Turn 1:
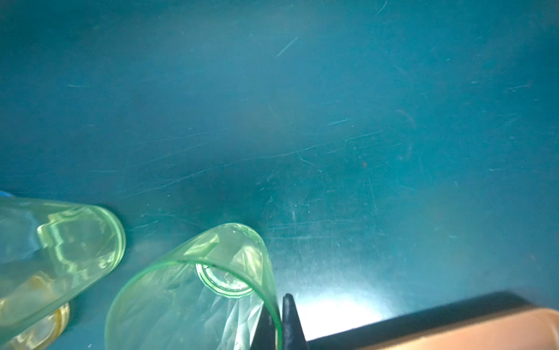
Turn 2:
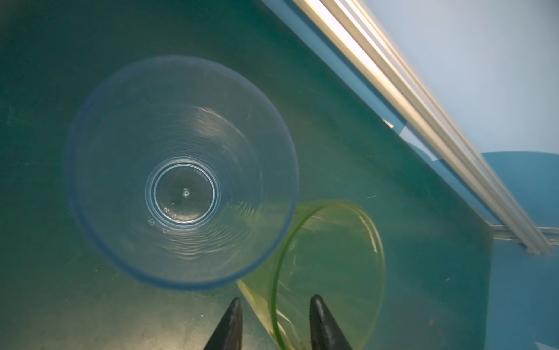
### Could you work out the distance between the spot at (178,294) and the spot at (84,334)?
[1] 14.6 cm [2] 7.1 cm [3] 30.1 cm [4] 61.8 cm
2

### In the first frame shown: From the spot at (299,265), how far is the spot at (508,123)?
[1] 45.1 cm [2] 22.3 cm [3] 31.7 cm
2

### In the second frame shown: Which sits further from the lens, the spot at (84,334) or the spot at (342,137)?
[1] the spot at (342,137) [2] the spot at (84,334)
1

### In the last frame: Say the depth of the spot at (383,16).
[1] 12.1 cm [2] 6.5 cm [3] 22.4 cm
3

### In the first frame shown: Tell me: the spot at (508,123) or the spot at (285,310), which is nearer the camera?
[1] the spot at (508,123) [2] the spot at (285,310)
2

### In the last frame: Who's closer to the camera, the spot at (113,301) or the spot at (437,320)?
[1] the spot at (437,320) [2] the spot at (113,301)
2

